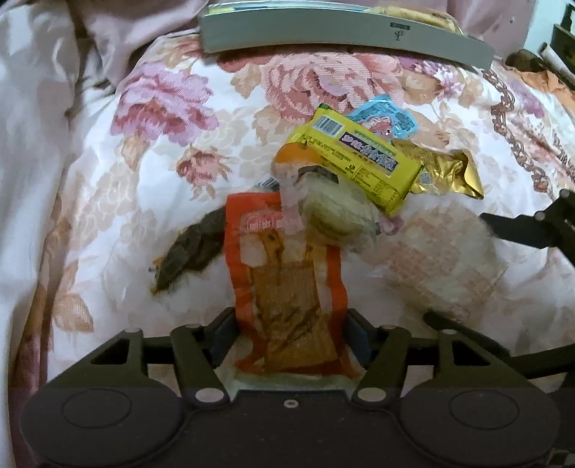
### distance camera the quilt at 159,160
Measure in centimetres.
Approx. 20.7 centimetres

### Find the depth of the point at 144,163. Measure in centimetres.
Approx. 20.3 centimetres

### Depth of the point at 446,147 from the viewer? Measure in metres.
Approx. 0.252 metres

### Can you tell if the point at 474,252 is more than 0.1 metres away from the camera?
Yes

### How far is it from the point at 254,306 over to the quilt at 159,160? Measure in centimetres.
Approx. 14.9 centimetres

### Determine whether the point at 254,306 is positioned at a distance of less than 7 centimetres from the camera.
No

